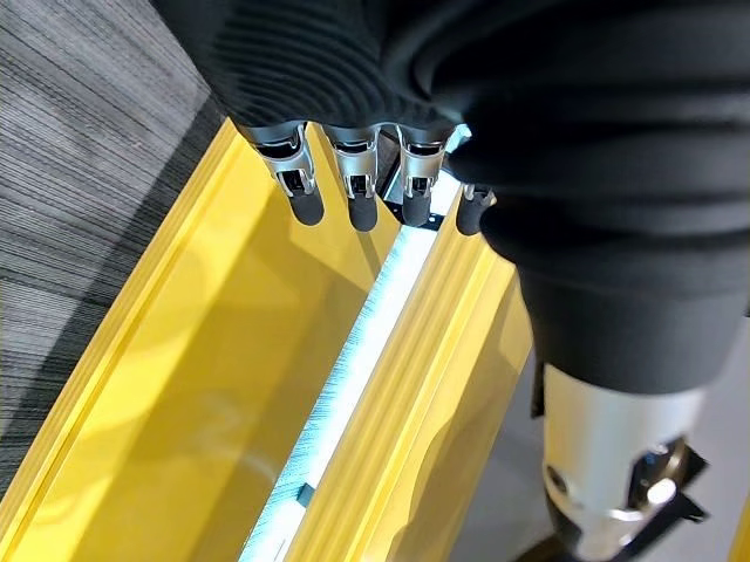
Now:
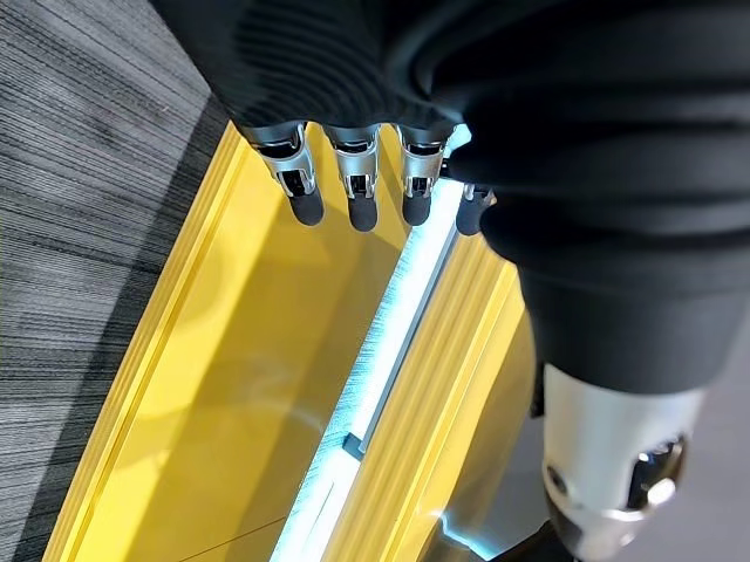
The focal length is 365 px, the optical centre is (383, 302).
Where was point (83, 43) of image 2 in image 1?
[59, 79]
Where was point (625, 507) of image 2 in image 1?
on the gripper
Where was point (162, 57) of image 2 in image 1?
[139, 97]
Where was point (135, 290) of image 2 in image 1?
[81, 324]
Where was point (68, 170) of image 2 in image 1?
[25, 198]
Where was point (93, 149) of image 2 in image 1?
[55, 179]
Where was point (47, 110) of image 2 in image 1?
[12, 139]
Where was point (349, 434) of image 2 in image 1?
[305, 485]
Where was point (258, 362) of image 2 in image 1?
[209, 404]
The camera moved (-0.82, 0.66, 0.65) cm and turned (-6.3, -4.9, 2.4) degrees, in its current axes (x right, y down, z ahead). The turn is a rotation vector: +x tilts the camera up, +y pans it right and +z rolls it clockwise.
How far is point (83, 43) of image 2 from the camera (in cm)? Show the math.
In image 1: (59, 79)
Lens distortion: small
With the camera's turn undone = (59, 79) rotated by (6.3, 4.9, -2.4) degrees = (81, 52)
Disparity in y = 52 - 43 = 9 px, too small to triangulate
Depth: about 44.6 cm
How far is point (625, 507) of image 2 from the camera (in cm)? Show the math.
In image 1: it moves with the camera, so can't triangulate
Depth: about 7.4 cm
